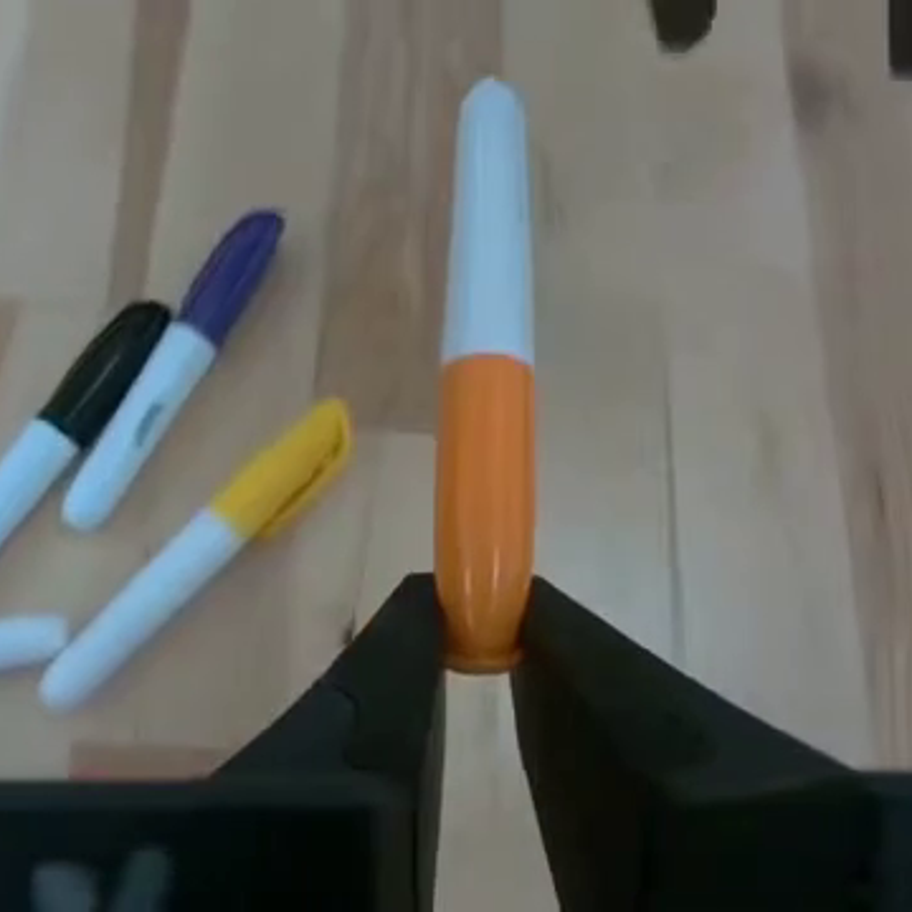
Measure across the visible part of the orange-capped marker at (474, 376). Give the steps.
True size ≈ 1.1 cm
Opposite edges: (442, 376), (530, 376)
Size in pixels = 530 − 442 = 88 px
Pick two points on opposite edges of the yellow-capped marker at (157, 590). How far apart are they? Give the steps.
True size ≈ 8.5 cm
Opposite edges: (41, 695), (347, 422)
Size in pixels = √((347 − 41)² + (695 − 422)²) = 410 px
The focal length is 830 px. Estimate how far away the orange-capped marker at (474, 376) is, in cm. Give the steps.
Depth = focal length × true size / size in pixels = 830 × 1.1 / 88 = 10.4 cm
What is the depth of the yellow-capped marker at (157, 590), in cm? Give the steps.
Depth = focal length × true size / size in pixels = 830 × 8.5 / 410 = 17.2 cm
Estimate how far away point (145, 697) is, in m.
0.174
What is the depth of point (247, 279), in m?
0.197
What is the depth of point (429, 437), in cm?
19.9
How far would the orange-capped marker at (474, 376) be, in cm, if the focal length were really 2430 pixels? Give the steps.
Depth = focal length × true size / size in pixels = 2430 × 1.1 / 88 = 30.4 cm
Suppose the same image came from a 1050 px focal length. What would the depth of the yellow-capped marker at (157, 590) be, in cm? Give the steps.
Depth = focal length × true size / size in pixels = 1050 × 8.5 / 410 = 21.8 cm
